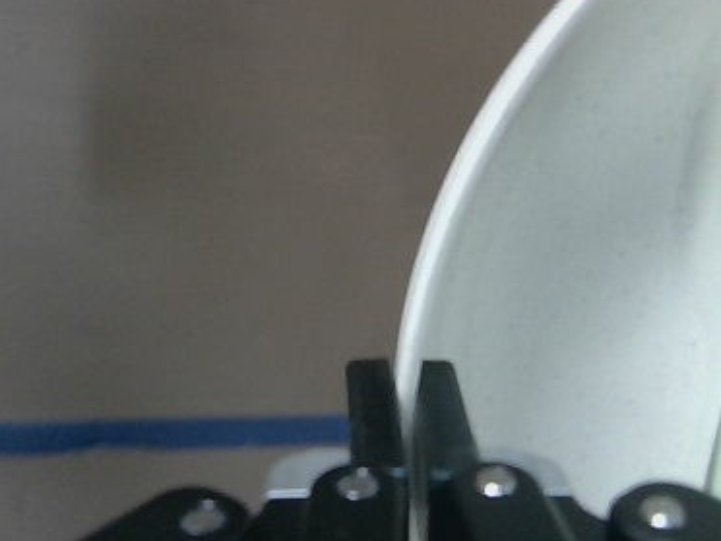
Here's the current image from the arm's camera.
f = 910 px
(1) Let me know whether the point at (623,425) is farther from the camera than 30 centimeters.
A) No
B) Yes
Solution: A)
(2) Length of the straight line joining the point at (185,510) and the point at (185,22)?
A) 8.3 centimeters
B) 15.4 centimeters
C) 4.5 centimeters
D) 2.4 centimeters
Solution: B)
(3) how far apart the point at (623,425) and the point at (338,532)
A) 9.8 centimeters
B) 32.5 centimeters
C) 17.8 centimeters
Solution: A)
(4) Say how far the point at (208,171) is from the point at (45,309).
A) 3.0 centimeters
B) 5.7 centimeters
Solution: B)
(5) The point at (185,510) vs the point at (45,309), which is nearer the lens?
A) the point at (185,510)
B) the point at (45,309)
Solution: A)
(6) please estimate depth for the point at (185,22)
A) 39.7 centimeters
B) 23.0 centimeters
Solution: B)
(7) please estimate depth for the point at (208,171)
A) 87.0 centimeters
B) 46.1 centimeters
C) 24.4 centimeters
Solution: C)
